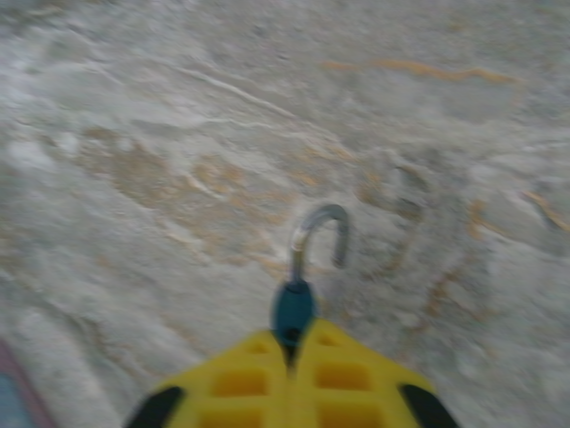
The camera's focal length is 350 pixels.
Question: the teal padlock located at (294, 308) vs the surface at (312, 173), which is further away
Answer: The surface at (312, 173), by depth.

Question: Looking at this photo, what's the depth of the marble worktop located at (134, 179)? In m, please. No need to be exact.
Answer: The camera is 0.17m from the marble worktop located at (134, 179).

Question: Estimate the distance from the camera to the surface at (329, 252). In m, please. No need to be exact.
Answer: That's 0.14m.

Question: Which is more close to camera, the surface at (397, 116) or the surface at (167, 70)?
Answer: the surface at (397, 116)

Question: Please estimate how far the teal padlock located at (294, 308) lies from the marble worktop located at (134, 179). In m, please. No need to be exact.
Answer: Approximately 0.12m.

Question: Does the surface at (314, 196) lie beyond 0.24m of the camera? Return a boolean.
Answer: False

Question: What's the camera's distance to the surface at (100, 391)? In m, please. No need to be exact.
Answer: 0.19m or so.

